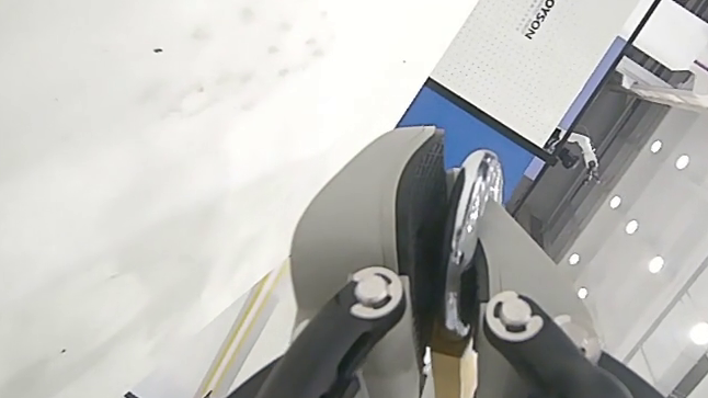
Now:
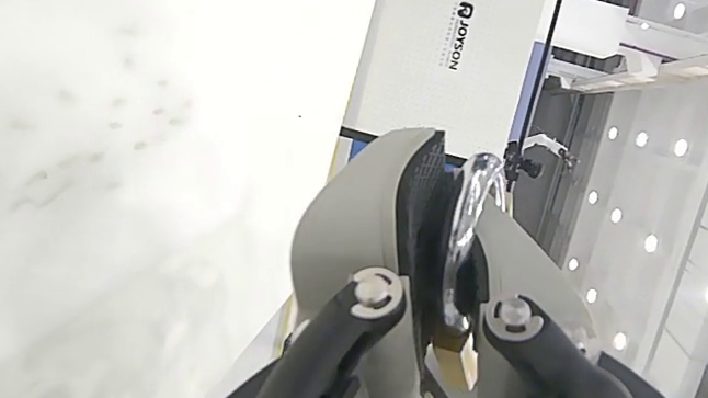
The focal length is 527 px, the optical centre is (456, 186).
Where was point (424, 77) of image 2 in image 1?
[500, 38]
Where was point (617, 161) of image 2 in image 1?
[650, 175]
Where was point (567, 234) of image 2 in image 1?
[577, 228]
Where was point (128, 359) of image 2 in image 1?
[194, 265]
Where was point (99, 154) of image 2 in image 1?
[249, 74]
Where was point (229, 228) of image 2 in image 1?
[313, 159]
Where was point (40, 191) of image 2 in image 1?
[191, 103]
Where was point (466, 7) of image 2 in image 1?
out of view
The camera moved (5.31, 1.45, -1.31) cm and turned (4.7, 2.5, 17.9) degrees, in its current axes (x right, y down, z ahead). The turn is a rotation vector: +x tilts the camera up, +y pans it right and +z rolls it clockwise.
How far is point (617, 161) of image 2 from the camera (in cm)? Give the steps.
In image 1: (650, 175)
Lens distortion: small
Without the rotation = (650, 175) rotated by (-4.7, -2.5, -17.9) degrees = (618, 163)
Disparity in y = 163 − 161 = 2 px, too small to triangulate
Estimated depth ≈ 910.7 cm
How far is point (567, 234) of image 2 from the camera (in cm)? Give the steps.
In image 1: (577, 228)
Lens distortion: small
Without the rotation = (577, 228) rotated by (-4.7, -2.5, -17.9) degrees = (568, 235)
Disparity in x = 568 − 567 = 1 px, too small to triangulate
Estimated depth ≈ 951.2 cm
